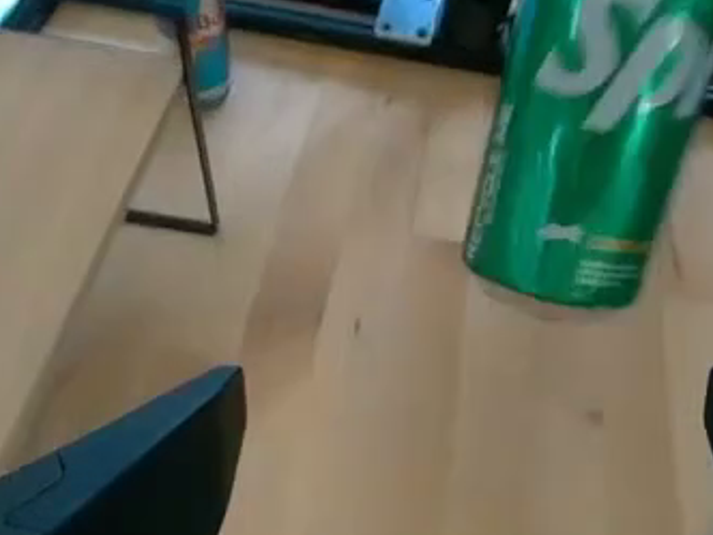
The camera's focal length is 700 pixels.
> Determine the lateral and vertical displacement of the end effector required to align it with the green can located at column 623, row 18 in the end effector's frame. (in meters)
0.062 m to the right; 0.056 m up
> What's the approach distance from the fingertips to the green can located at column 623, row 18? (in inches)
5.8 in
